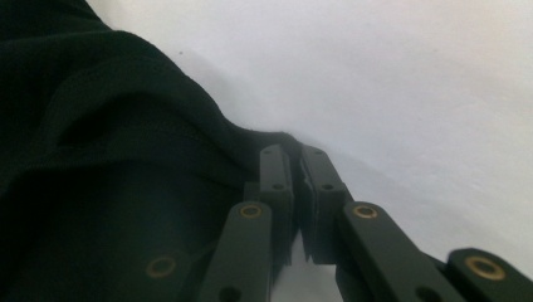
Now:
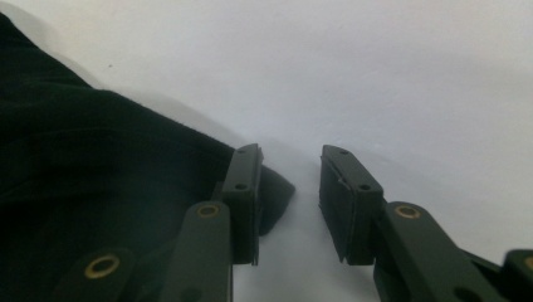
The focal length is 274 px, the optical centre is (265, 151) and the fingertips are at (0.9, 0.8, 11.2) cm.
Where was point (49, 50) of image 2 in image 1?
[112, 25]
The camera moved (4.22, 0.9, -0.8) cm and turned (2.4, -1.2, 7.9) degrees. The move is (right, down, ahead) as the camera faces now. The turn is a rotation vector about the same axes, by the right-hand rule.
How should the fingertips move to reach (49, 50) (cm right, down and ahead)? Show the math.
Match in image 1: (112, 25)
Lens distortion: small
With the camera's turn undone = (112, 25) rotated by (-2.4, 1.2, -7.9) degrees = (107, 61)
Parallax in x = 107 - 49 = 58 px
Pixels from centre = 107 - 265 = -158 px
Depth = (focal length * move right - pixels from centre * move ahead) / parallax = (274 * 4.22 - (-158) * (-0.8)) / 58 = (1156.28 - 126.4) / 58 = 1029.88 / 58 = 17.8 cm
Right of the camera: about -14.2 cm
Down from the camera: about -6.6 cm
Offset = (right, down, depth) - fingertips = (-14.2, -6.6, 17.8) - (0.9, 0.8, 11.2) = (-15.1, -7.4, 6.6) cm
Is that point where the fingertips would close? no
